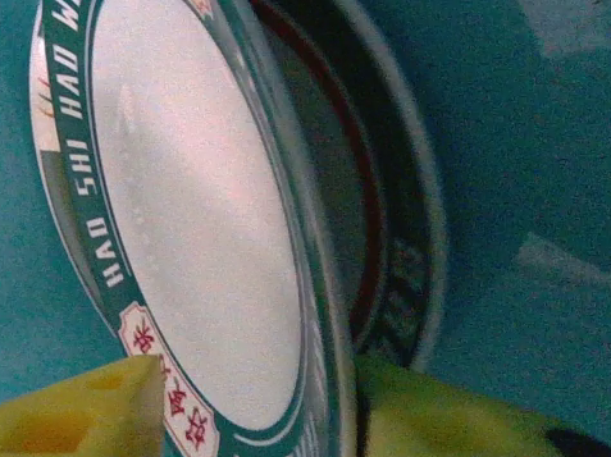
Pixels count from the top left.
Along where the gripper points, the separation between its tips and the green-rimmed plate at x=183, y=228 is 0.060m.
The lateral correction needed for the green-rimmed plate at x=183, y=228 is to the left.
